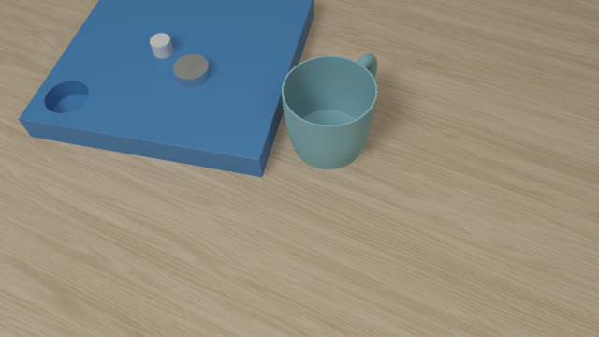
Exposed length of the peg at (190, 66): 1.0 cm
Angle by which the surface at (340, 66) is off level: 89 deg
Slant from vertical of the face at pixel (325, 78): 3 deg
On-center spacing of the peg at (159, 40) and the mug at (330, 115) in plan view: 16.9 cm
